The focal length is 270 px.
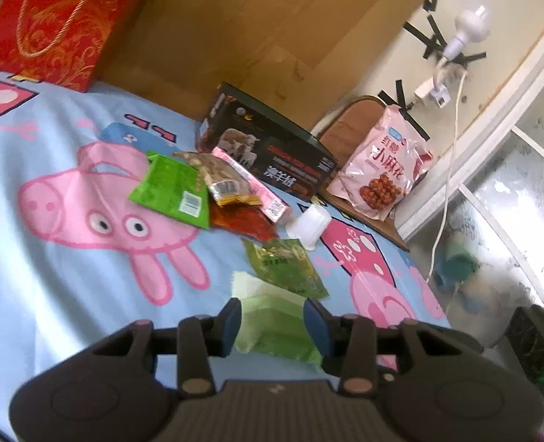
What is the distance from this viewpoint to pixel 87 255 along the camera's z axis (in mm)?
139

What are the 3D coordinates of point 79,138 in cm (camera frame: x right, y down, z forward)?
(-18.2, -8.1, 20.4)

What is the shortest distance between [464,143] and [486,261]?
34.4 centimetres

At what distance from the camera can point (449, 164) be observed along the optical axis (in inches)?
26.23

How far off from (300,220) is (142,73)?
0.352m

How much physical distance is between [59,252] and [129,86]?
0.360 metres

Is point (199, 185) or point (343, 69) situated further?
point (343, 69)

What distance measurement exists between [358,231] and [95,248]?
1.425 ft

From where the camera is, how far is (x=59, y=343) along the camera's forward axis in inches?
3.67

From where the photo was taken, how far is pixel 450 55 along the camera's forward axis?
14.59 inches

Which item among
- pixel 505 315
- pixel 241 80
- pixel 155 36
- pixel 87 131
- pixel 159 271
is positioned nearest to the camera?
pixel 159 271

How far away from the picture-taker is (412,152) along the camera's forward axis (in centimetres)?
52.3

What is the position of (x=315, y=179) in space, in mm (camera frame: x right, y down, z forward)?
(66, -63, 408)

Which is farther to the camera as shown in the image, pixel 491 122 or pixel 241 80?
pixel 491 122

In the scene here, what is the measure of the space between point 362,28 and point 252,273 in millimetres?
462

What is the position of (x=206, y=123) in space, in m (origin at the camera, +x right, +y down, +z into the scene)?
(-0.085, -0.128, 0.334)

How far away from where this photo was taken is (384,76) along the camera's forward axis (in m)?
0.483

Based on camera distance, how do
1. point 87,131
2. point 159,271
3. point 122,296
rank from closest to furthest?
1. point 122,296
2. point 159,271
3. point 87,131

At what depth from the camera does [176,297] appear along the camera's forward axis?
16.2 centimetres

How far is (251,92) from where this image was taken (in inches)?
17.89

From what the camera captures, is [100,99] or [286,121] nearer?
[100,99]

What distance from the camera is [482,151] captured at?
1.989 feet

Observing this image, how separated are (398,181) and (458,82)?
1.025ft
